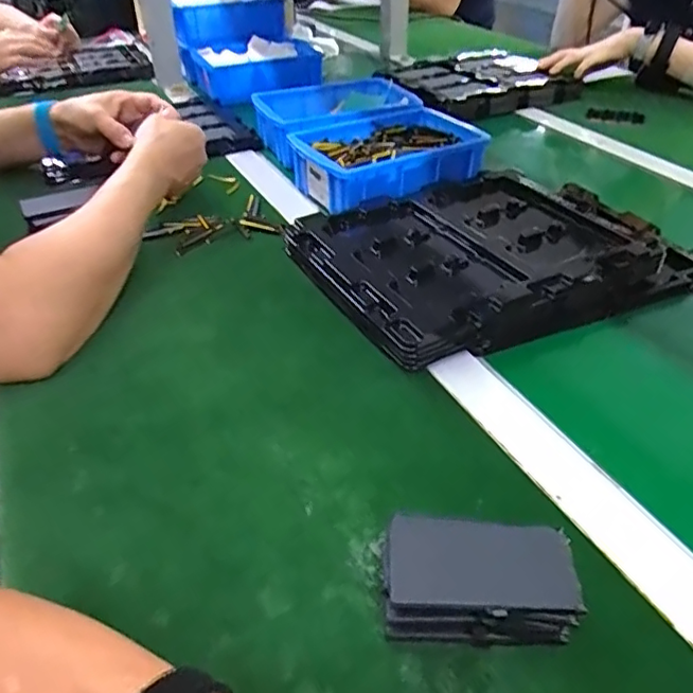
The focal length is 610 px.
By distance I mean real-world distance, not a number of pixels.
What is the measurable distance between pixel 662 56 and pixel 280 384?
0.852 meters

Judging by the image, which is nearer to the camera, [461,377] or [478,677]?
[478,677]

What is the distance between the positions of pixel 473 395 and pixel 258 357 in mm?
164

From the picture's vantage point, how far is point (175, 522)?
0.354 metres

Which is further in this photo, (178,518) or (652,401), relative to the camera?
(652,401)

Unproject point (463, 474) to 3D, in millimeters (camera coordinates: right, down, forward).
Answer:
(73, 80, 384)

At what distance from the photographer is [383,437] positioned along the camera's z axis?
16.02 inches

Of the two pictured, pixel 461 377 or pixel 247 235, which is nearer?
pixel 461 377

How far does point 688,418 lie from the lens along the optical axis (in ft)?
1.595

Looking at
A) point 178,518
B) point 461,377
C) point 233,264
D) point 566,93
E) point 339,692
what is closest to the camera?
point 339,692

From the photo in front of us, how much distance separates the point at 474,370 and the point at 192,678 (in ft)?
1.000

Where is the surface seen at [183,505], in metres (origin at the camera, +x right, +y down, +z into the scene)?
(-0.097, 0.095, 0.364)

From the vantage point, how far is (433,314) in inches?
18.02

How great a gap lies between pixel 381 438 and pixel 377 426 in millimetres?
10

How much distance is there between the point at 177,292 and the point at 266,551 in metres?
0.282

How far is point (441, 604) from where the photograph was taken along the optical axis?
0.911ft

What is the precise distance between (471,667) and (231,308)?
32.6cm

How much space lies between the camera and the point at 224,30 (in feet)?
3.148

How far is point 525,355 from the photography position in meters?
0.521

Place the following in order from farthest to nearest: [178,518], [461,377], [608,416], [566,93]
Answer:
[566,93]
[608,416]
[461,377]
[178,518]

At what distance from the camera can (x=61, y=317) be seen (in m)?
0.454

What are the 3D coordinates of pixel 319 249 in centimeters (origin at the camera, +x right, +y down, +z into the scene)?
(-2.4, -8.6, 54.1)

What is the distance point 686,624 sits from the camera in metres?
0.306
